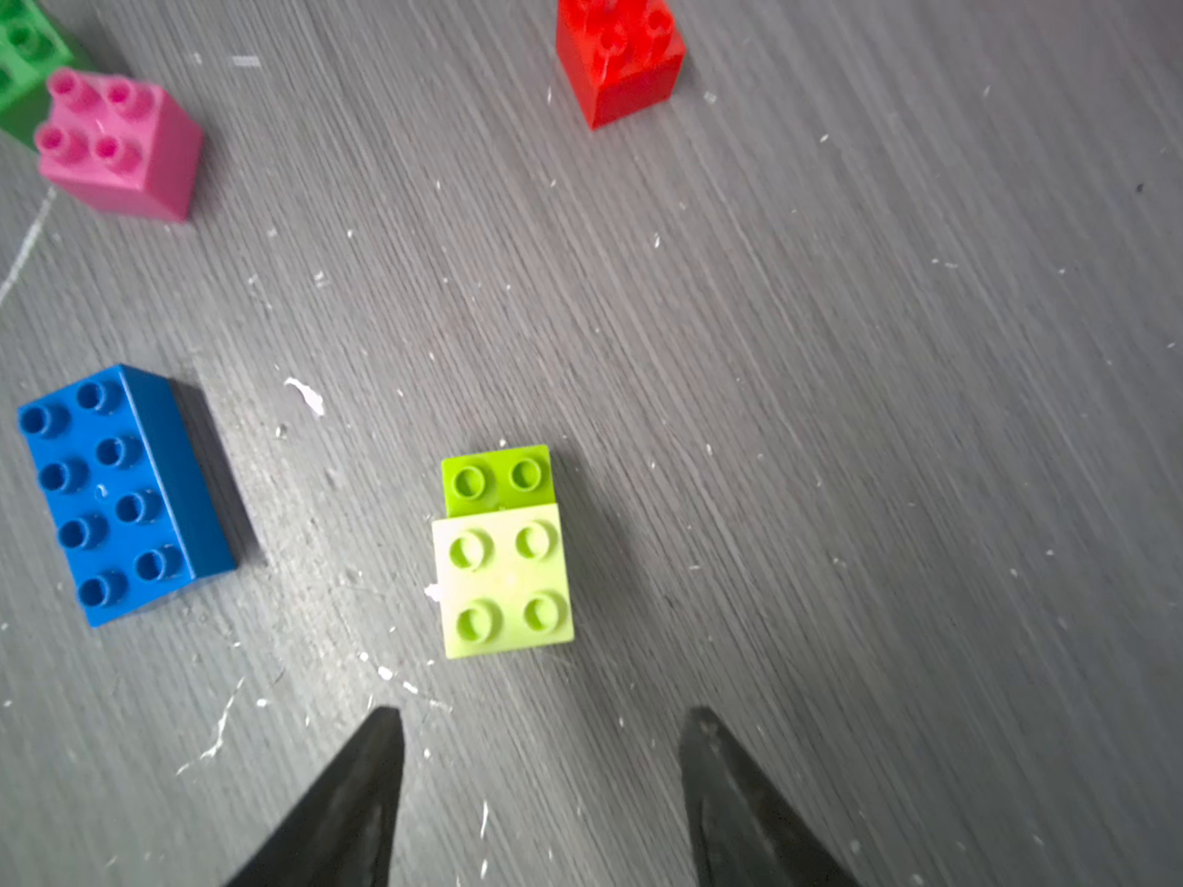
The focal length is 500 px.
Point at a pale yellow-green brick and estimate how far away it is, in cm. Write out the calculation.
Pixel: (505, 584)
Endpoints: (442, 589), (565, 572)
Size in the image = sqrt((565 - 442)^2 + (589 - 572)^2) = 124 px
Physical size: about 3.0 cm
Depth = focal length * physical size / size in the image = 500 * 3.0 / 124 = 12.1 cm
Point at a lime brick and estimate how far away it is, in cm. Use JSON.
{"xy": [497, 480], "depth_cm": 14.1}
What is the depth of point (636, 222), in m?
0.171
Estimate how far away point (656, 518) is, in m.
0.163
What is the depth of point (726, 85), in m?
0.175
